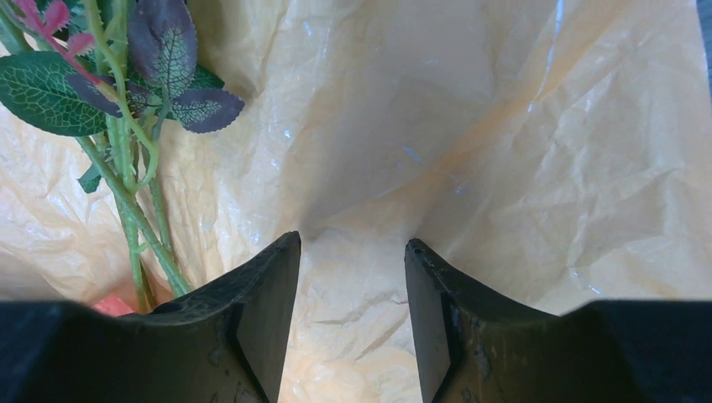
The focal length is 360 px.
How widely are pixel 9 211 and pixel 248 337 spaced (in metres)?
0.273

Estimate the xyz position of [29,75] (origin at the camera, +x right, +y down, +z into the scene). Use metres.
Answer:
(-0.115, -0.045, 0.127)

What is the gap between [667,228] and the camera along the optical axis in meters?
0.113

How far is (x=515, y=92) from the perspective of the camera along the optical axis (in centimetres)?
11.2

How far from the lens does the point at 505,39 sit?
0.348 ft

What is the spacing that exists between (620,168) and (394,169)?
7.1 cm

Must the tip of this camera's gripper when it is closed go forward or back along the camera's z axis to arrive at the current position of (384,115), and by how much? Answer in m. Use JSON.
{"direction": "back", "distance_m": 0.024}

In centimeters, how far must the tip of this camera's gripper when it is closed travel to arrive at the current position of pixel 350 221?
1.0

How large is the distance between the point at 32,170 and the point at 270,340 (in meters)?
0.228

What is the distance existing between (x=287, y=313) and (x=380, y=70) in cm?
8.9

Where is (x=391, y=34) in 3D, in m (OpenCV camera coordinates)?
(0.011, -0.053, 0.114)

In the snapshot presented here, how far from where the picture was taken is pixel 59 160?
21.7 centimetres

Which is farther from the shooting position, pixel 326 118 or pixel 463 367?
pixel 326 118

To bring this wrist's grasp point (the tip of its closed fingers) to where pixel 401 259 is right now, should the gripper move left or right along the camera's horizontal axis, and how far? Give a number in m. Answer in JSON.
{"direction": "right", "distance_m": 0.021}

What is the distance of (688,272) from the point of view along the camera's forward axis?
0.383 feet

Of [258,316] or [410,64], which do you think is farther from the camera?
[410,64]

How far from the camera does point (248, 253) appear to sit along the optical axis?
18.9 centimetres

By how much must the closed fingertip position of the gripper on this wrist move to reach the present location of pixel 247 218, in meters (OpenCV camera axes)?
(-0.051, -0.009, 0.028)

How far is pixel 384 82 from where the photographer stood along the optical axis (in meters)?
0.121

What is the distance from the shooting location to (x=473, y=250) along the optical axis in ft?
0.459

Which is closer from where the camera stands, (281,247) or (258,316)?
(258,316)

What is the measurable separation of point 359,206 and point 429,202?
0.092 ft

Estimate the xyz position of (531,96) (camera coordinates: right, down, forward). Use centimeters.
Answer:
(5.3, -3.3, 11.0)

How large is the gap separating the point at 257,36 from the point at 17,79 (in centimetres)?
8.5

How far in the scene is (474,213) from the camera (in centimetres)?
13.4
